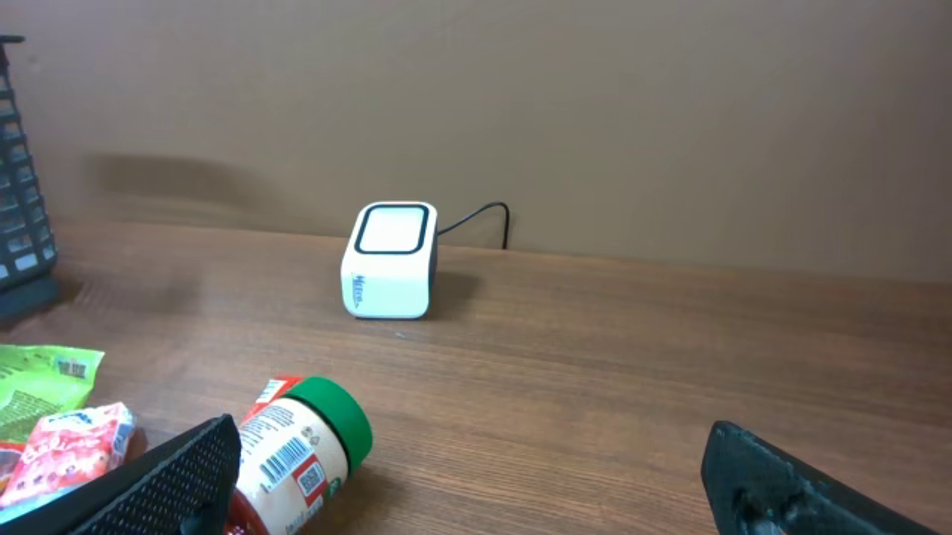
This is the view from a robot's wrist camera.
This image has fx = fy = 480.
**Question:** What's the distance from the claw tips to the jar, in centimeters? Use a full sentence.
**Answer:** The gap from the gripper tips to the jar is around 20 cm.

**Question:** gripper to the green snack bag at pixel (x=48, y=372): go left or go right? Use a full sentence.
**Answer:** To reach the green snack bag, the hand has to go left.

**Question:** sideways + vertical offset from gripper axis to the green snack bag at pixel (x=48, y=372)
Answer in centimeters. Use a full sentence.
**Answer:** In the tool frame, pointing the fingers straight at the green snack bag at pixel (x=48, y=372) calls for a shift of 33 cm to the left and 16 cm down.

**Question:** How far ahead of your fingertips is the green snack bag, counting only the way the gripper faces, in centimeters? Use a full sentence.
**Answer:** Along where the gripper points, the separation between its tips and the green snack bag is 23 cm.

